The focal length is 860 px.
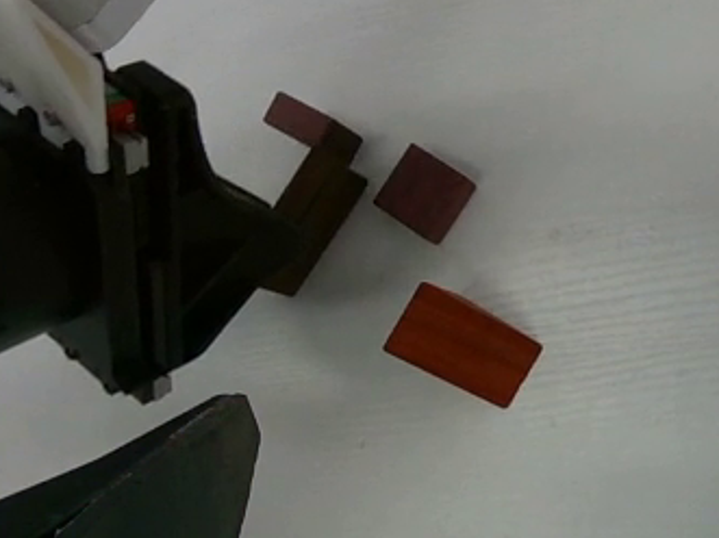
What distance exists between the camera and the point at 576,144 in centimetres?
33.4

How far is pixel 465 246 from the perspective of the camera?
347mm

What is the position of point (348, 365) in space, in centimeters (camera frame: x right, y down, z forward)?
(-0.4, 4.0, 36.0)

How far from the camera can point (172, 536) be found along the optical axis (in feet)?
0.38

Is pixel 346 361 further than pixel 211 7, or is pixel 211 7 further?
pixel 211 7

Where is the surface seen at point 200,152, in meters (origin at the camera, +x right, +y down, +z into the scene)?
(-0.044, -0.033, 0.252)

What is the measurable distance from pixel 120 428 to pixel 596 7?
0.908ft

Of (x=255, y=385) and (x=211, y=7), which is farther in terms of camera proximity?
(x=211, y=7)

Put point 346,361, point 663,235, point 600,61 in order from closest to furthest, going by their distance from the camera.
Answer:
point 663,235 < point 600,61 < point 346,361

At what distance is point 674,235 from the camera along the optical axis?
1.025 ft

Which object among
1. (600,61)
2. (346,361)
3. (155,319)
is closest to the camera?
(155,319)

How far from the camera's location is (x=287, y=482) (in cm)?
36.4

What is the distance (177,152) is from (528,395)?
0.16m

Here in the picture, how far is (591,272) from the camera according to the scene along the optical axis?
0.32m

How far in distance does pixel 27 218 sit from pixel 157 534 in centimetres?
14.0

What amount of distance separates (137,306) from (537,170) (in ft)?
0.55

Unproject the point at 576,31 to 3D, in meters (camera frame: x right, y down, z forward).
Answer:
(0.088, -0.096, 0.341)

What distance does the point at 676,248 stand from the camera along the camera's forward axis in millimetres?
311

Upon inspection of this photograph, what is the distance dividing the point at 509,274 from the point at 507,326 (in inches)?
1.00

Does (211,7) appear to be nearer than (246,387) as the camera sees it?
No

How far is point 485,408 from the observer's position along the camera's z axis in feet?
1.09

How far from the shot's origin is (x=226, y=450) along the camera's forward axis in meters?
0.14

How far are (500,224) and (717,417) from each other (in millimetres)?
113
